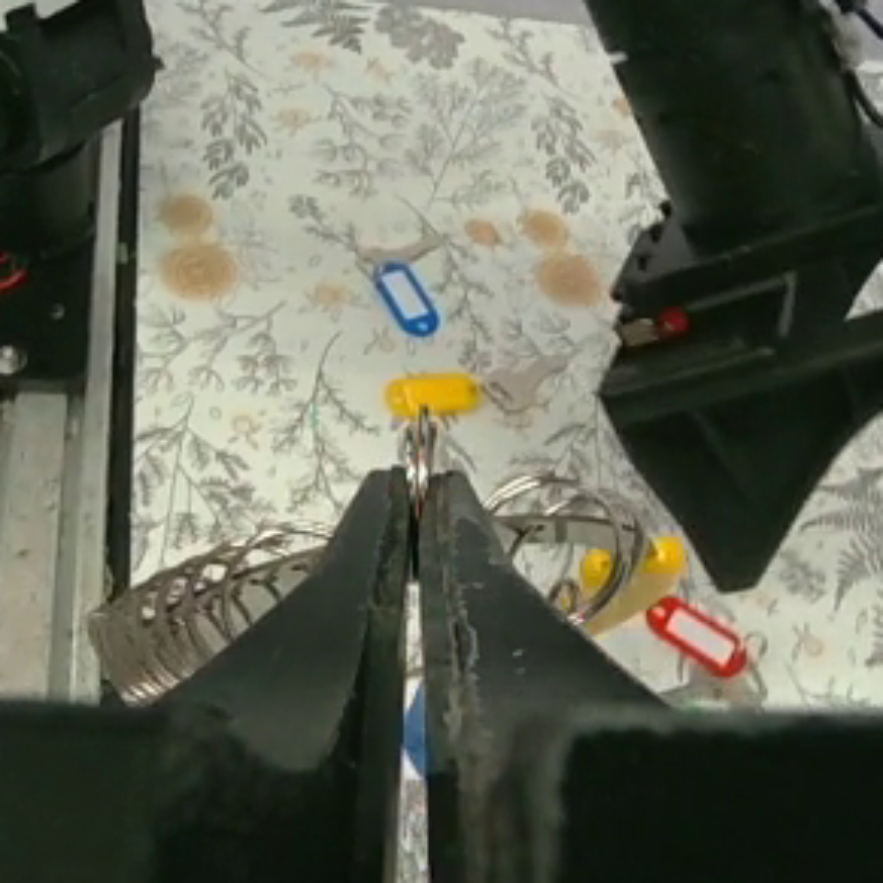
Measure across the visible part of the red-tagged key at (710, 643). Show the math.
Actual size ≈ 4.7 cm
Opposite edges: (654, 606), (745, 667)
Size in the image = √((745 − 654)² + (667 − 606)²) = 110 px
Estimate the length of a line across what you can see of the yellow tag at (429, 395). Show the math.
Actual size ≈ 4.4 cm
Opposite edges: (389, 398), (477, 392)
Size in the image = √((477 − 389)² + (398 − 392)²) = 88 px
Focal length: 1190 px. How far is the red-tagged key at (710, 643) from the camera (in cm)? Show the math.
Distance from the camera = focal length × actual size ÷ size in the image = 1190 × 4.7 ÷ 110 = 50.8 cm
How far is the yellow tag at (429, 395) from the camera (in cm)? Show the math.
Distance from the camera = focal length × actual size ÷ size in the image = 1190 × 4.4 ÷ 88 = 59.5 cm
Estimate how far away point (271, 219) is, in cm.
63.5
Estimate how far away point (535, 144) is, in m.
0.726
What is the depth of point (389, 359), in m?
0.590
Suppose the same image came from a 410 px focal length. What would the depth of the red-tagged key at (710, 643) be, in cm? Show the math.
Distance from the camera = focal length × actual size ÷ size in the image = 410 × 4.7 ÷ 110 = 17.5 cm
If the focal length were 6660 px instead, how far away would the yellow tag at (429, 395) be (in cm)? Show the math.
Distance from the camera = focal length × actual size ÷ size in the image = 6660 × 4.4 ÷ 88 = 333.0 cm
